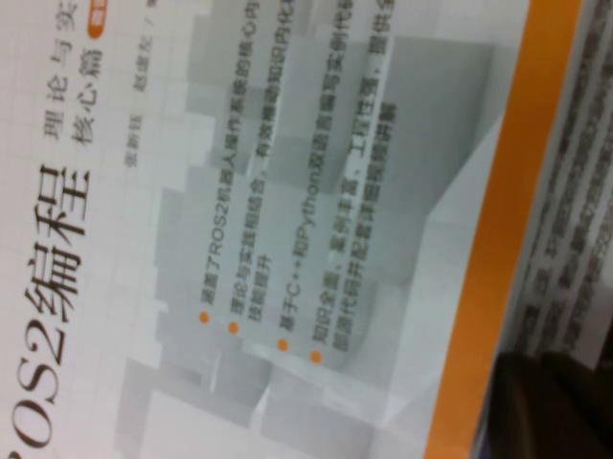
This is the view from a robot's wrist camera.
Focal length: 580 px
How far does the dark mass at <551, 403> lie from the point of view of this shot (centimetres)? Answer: It's roughly 9.4 centimetres from the lens.
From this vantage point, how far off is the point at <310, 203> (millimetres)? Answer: About 131 millimetres.
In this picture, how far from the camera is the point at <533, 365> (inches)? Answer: The depth is 4.2 inches.
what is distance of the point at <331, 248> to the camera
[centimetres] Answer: I'd say 13.0 centimetres.
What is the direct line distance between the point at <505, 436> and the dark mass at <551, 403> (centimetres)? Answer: Looks like 1.5 centimetres.
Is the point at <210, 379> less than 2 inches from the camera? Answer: No
